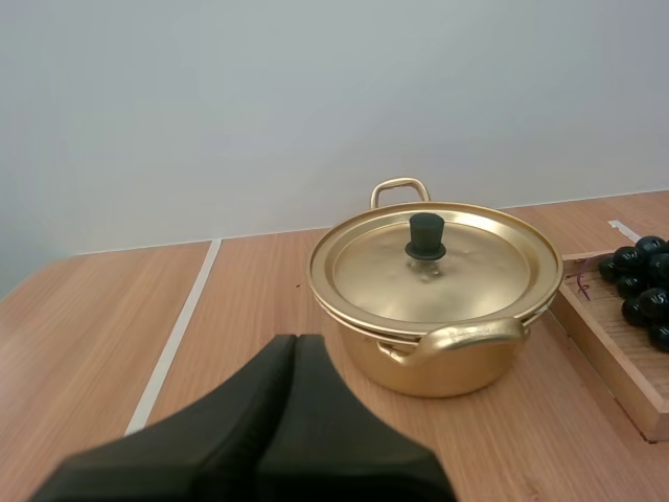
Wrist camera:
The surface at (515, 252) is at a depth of 0.282 meters.
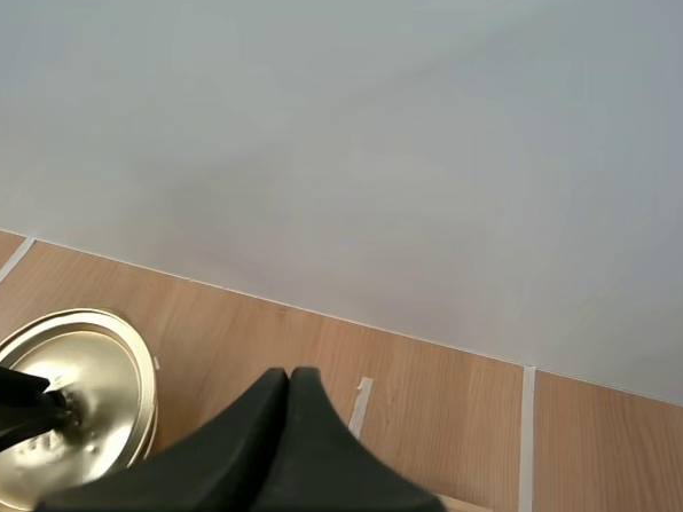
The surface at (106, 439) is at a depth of 0.337 meters.
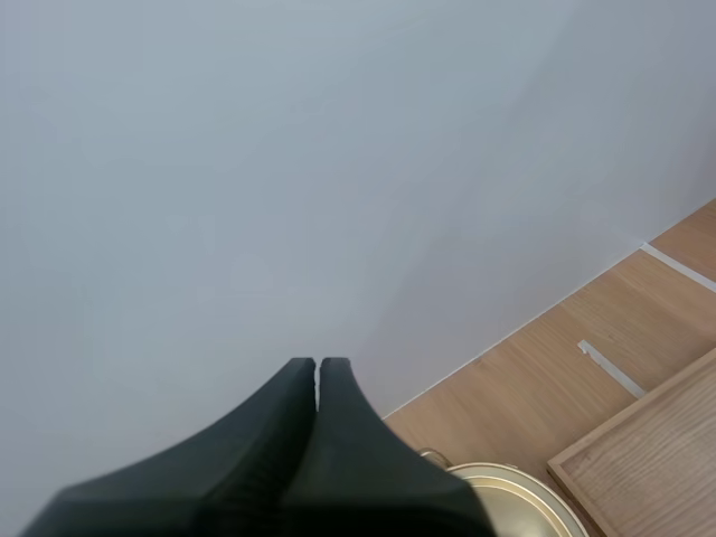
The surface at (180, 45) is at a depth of 0.226 meters.
